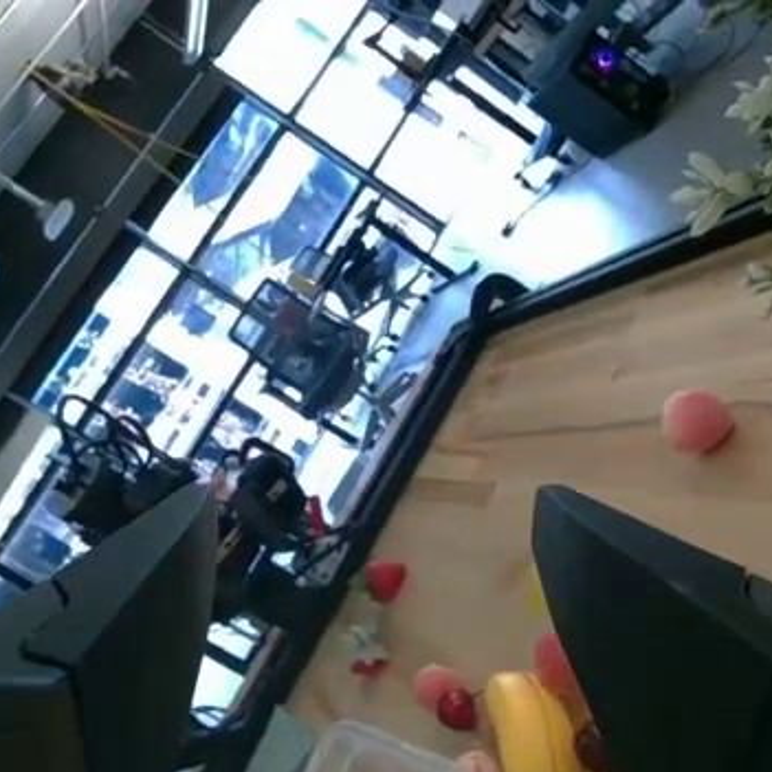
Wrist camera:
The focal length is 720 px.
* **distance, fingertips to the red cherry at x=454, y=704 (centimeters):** 36
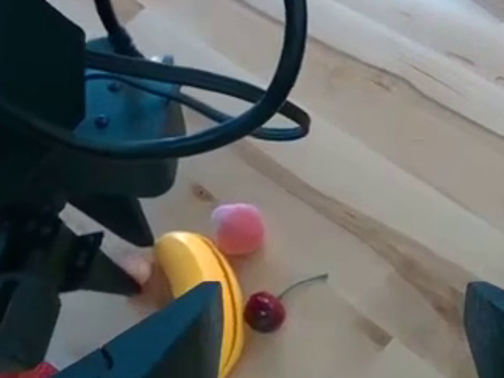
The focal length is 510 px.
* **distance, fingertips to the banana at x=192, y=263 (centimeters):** 20
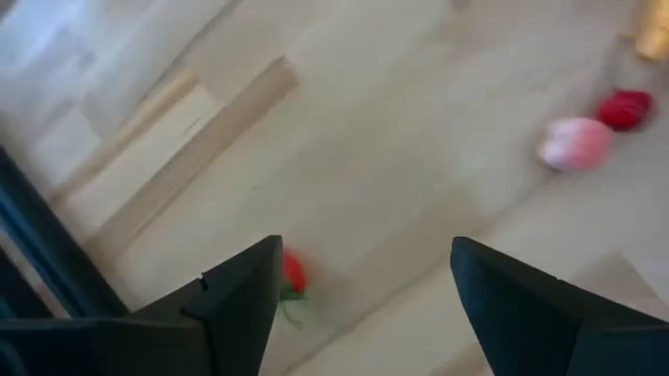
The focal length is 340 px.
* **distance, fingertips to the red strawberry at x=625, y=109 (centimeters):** 17
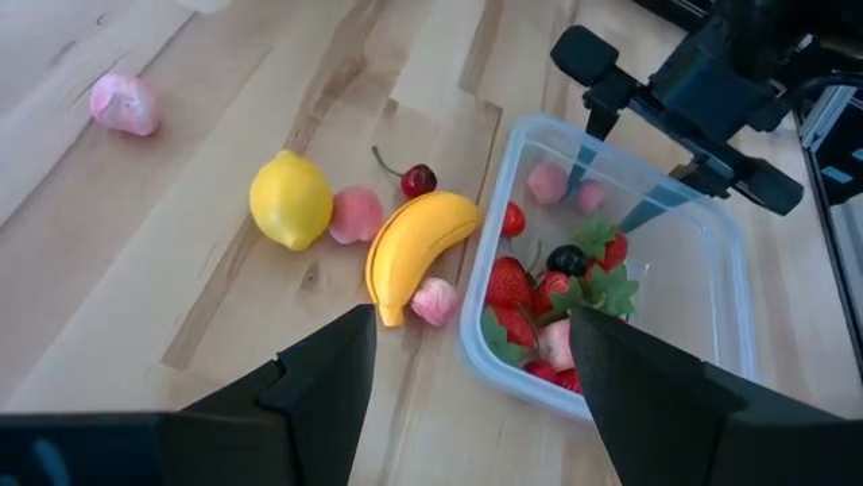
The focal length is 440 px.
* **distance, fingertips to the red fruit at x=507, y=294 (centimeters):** 15
